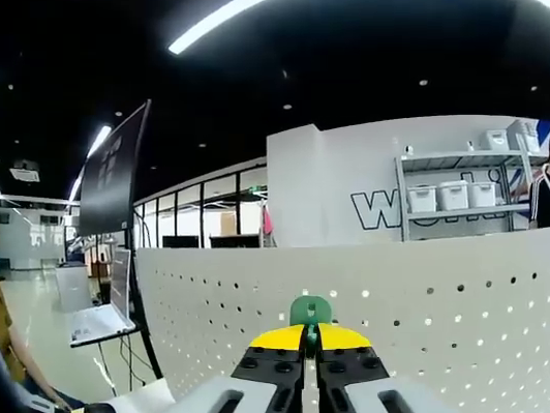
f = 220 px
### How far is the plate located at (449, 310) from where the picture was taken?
4.4 in

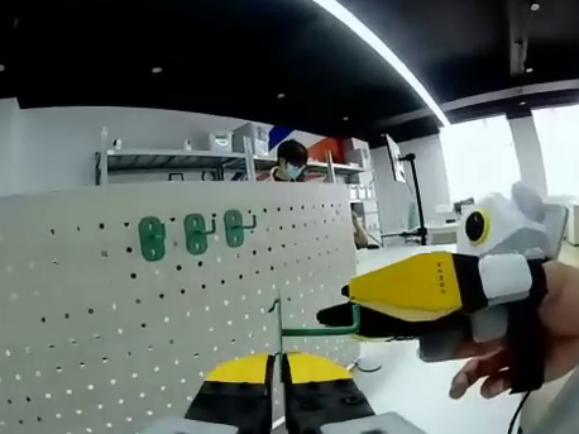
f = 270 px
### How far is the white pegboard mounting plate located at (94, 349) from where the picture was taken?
7.1 in

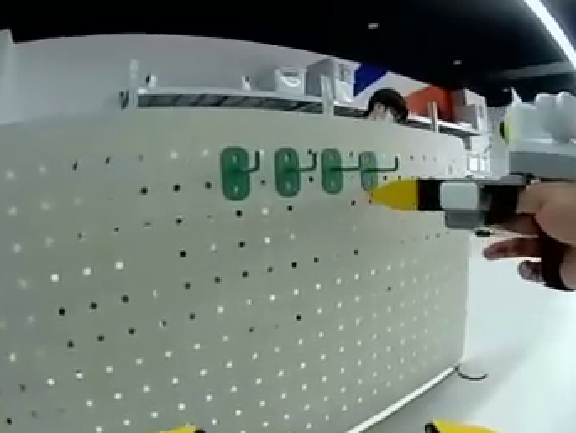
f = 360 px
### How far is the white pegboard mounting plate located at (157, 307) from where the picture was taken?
10.2 in

